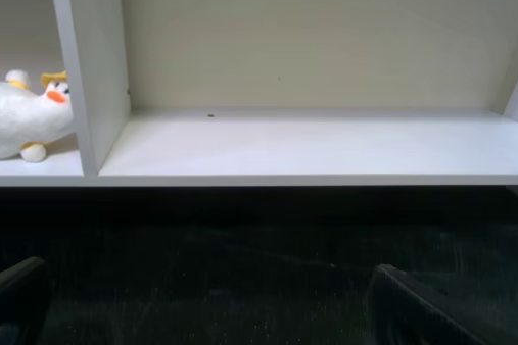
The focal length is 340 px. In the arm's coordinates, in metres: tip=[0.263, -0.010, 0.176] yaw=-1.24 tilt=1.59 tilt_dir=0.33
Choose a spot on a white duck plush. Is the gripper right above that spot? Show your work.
White duck plush: at (14, 119)
Where the gripper would land: below the picture
Offset right in the picture ≈ -0.189 m
Offset up in the picture ≈ 0.219 m
Picture right, in the arm's axes = (cos(yaw), sin(yaw)) = (cos(-1.24), sin(-1.24)) = (0.325, -0.946)
Picture up, in the arm's axes = (-sin(yaw), cos(yaw)) = (0.946, 0.325)
Move = offset right · picture right + offset up · picture up = -0.189 · (0.325, -0.946) + 0.219 · (0.946, 0.325) = (0.146, 0.250) m
Goal = tip + move = (0.263, -0.010) + (0.146, 0.250) = (0.409, 0.240) m
Distance to move = √(0.146² + 0.250²) = 0.290 m
Lined up (within 0.02 m)? 0.290 ≥ 0.02, so no
